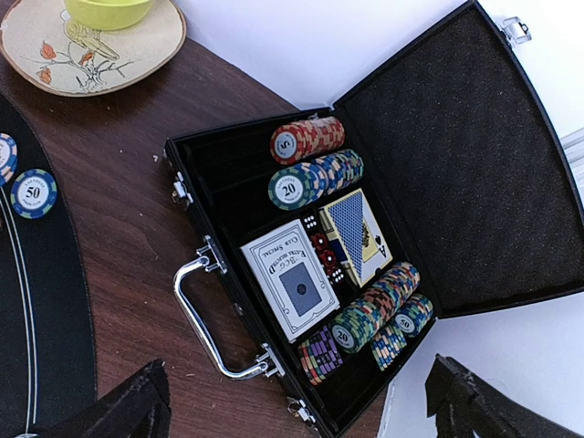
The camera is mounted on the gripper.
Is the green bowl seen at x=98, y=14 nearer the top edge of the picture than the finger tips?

Yes.

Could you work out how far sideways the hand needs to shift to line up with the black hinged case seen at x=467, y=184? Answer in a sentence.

Centering the tool tip on the black hinged case calls for a sideways translation of 173 mm to the right.

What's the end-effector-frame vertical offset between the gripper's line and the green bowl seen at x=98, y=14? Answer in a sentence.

The gripper's vertical error to the green bowl, expressed in its own frame, is 177 mm up.

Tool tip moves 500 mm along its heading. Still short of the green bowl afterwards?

No

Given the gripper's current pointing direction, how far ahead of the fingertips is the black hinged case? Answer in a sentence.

Ignoring sideways offset, the black hinged case is ahead of the fingertips along the gripper's axis by 211 mm.

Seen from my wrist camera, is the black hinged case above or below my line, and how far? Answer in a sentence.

To line the gripper up with the black hinged case in its own frame, it must move 3 mm up.

